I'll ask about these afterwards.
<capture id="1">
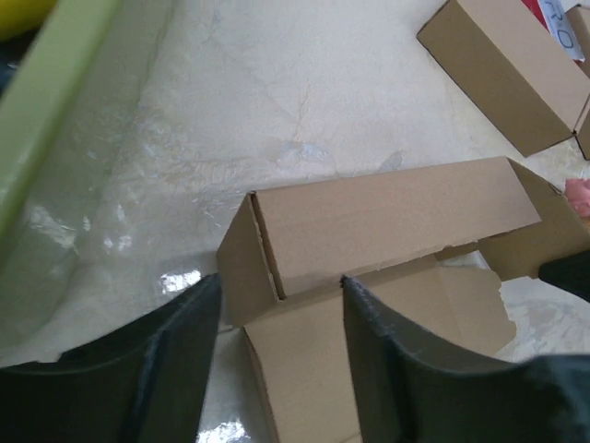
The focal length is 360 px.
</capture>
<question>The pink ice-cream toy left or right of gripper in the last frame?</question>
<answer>Right</answer>
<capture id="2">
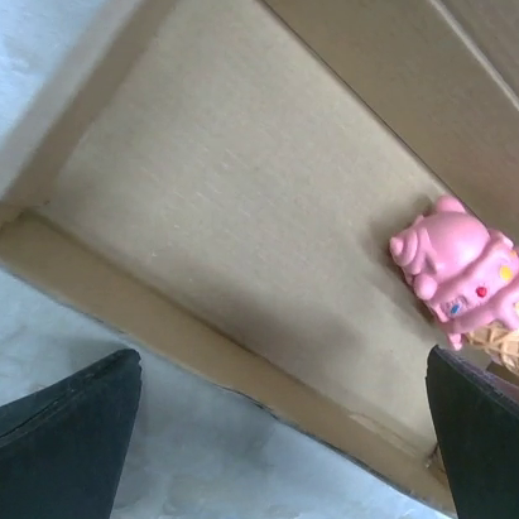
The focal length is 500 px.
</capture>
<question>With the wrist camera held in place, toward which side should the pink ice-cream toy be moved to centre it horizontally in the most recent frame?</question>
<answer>Left</answer>
